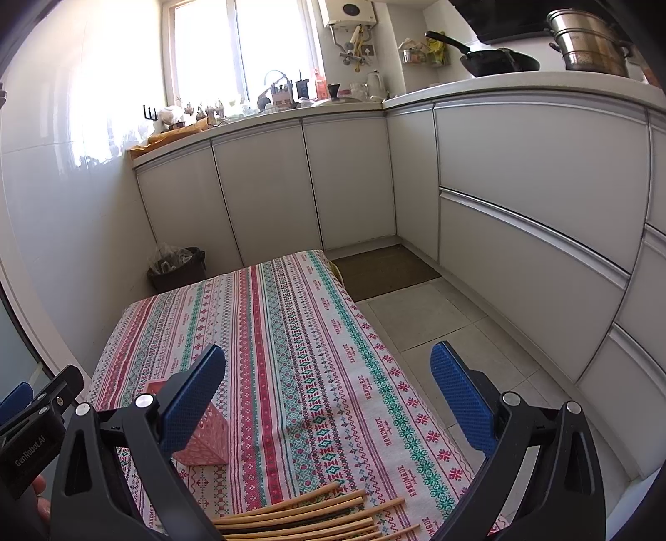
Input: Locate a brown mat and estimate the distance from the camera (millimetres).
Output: (383, 270), 1179mm
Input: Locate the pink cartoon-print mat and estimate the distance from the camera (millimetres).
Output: This photo doesn't show any pink cartoon-print mat.
